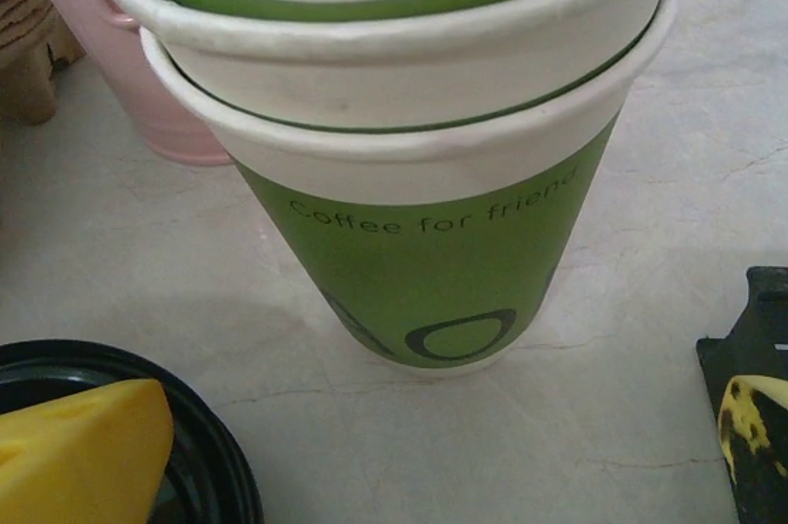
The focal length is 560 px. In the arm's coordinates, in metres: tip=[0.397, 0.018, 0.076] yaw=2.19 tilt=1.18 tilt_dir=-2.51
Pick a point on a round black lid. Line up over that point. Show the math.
Round black lid: pixel (207, 493)
Spot straight below the gripper: (455, 500)
Error right in the picture ≈ -0.049 m
Error up in the picture ≈ -0.007 m
Picture right, in the arm's axes = (cos(yaw), sin(yaw)) = (cos(2.19), sin(2.19)) = (-0.580, 0.814)
Picture up, in the arm's axes = (-sin(yaw), cos(yaw)) = (-0.814, -0.580)
Move = error right × picture right + error up × picture up = -0.049 × (-0.580, 0.814) + (-0.007) × (-0.814, -0.580) = (0.034, -0.036) m
Target = tip + move = (0.397, 0.018) + (0.034, -0.036) = (0.431, -0.018) m
Length of the move = √(0.034² + (-0.036)²) = 0.050 m
Lined up before moving (within 0.02 m)? 0.050 ≥ 0.02, so no
